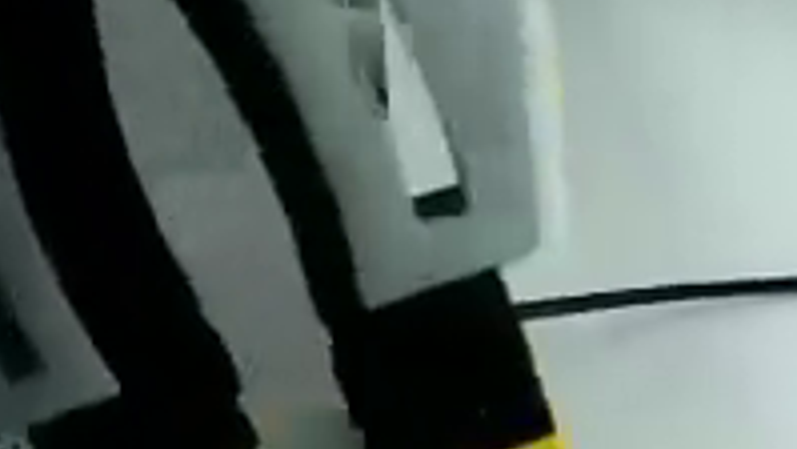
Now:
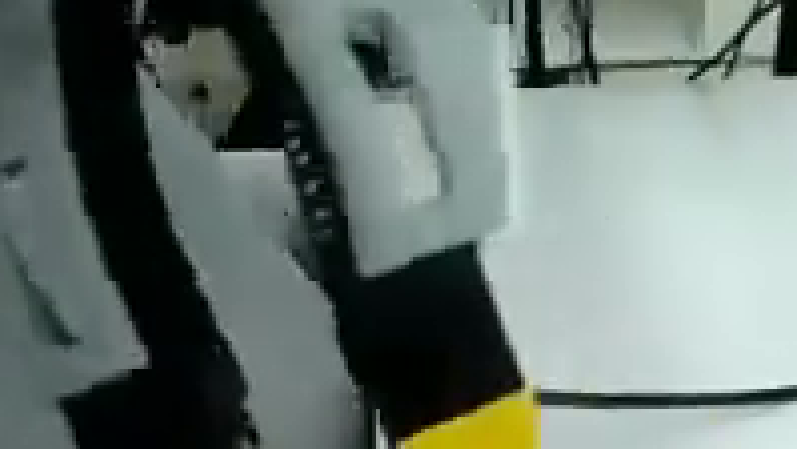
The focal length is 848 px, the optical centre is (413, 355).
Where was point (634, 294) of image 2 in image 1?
[671, 174]
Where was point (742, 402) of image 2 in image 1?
[783, 289]
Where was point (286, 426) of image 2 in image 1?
[286, 324]
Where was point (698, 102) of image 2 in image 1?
out of view
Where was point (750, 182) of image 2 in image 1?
[792, 41]
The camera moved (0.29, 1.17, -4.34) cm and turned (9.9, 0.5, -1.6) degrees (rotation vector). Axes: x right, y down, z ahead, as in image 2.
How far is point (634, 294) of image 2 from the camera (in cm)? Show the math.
In image 1: (671, 174)
Lens distortion: too large to triangulate
Depth ≈ 41.8 cm
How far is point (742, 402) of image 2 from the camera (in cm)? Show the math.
In image 1: (783, 289)
Lens distortion: too large to triangulate
Depth ≈ 36.3 cm
